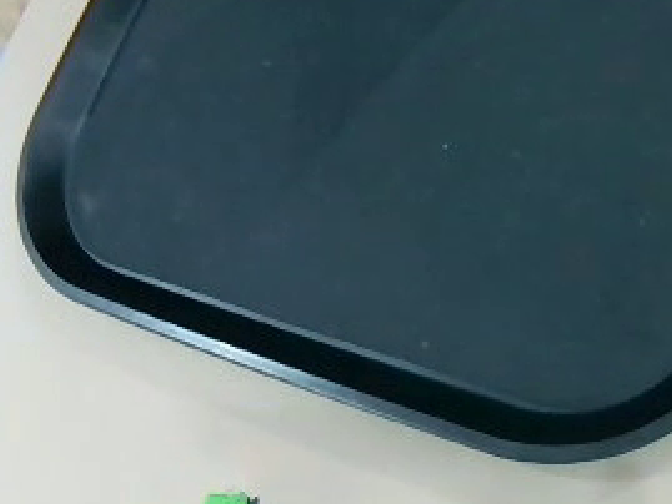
(1) Tell me the distance from the viewpoint to the spot at (x=306, y=268). (in m) Just the number.
Solution: 0.277
(2) Could you figure out which of the spot at (x=138, y=93) and the spot at (x=126, y=482) is farther away?
Solution: spot at (x=138, y=93)
(3) Which is nearest the camera out of the spot at (x=26, y=365) and the spot at (x=578, y=435)?
Solution: spot at (x=578, y=435)
(4) For this image, determine the depth of the spot at (x=575, y=417). (in m) Just the number.
Solution: 0.228
(5) distance from the spot at (x=578, y=435) to the spot at (x=306, y=268), in m? Just the number.
Solution: 0.099
(6) how far the spot at (x=138, y=93) from the spot at (x=575, y=417)
(in m) Just the number.
Solution: 0.198
(7) Is the spot at (x=288, y=495) less than 0.57 m out from the lens?
Solution: yes
